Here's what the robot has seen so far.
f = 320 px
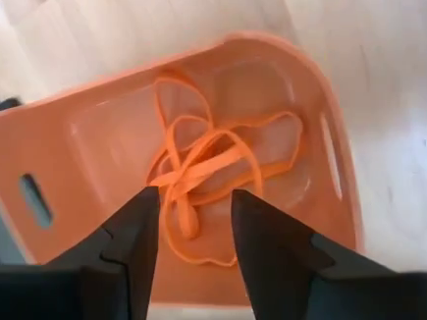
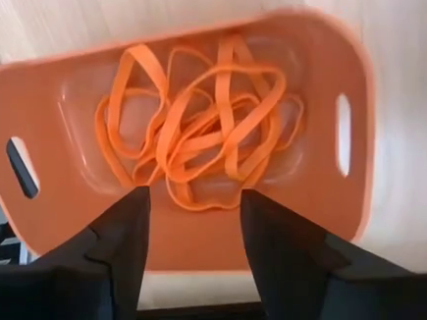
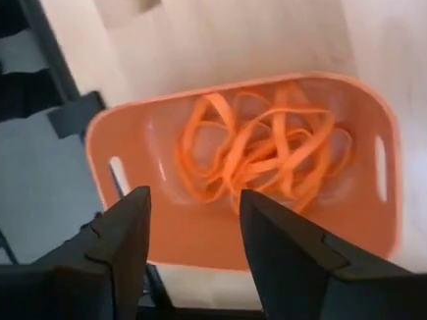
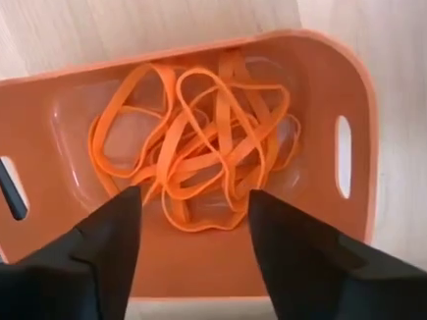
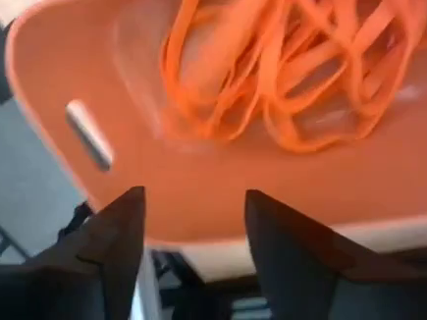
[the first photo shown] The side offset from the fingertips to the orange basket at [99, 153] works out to 2 inches to the left.
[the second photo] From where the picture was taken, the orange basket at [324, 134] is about 6 inches away.
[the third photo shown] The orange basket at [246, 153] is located 4 inches from the end effector's fingertips.
